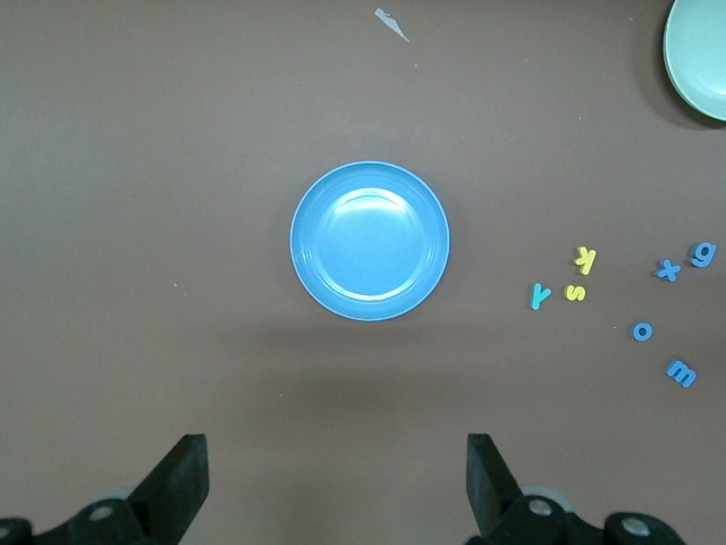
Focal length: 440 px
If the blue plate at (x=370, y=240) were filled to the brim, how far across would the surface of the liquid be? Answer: 18 cm
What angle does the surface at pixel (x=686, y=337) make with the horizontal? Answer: 0°
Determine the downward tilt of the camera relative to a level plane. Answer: 84°
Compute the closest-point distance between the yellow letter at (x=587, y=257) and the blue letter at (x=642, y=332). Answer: 10 cm
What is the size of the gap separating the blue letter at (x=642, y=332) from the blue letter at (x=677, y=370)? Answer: 5 cm
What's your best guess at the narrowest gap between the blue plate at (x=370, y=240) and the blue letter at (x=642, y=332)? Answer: 27 cm
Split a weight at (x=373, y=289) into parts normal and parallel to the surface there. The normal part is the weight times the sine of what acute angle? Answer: 86°
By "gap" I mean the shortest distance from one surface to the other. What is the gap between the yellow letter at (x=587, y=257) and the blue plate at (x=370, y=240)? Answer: 17 cm
